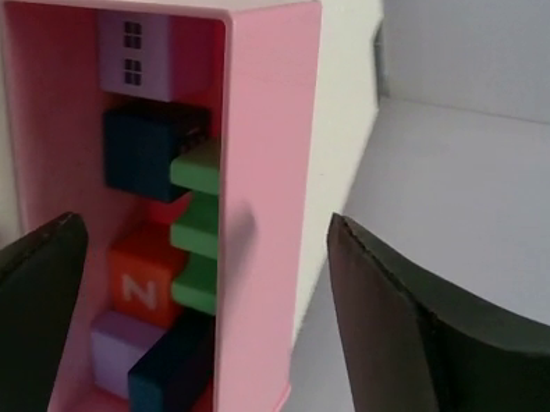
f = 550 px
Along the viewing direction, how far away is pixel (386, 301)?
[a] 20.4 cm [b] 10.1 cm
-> [b] 10.1 cm
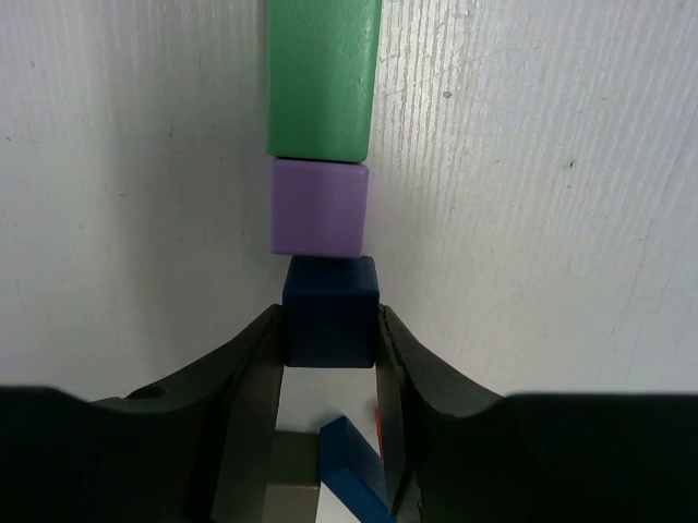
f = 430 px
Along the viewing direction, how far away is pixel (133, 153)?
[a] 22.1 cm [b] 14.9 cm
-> [b] 14.9 cm
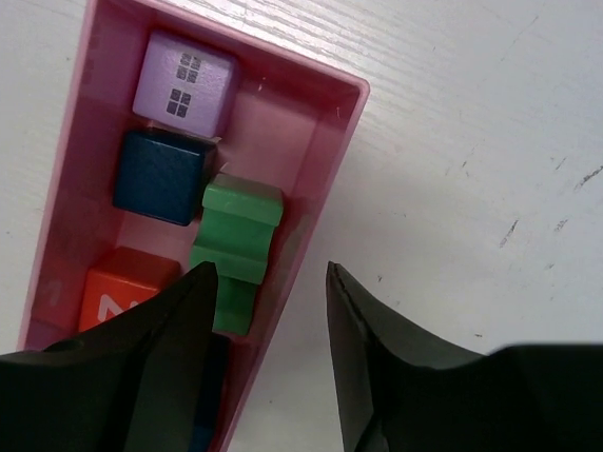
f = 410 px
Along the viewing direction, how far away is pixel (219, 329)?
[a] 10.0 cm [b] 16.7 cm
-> [b] 16.7 cm
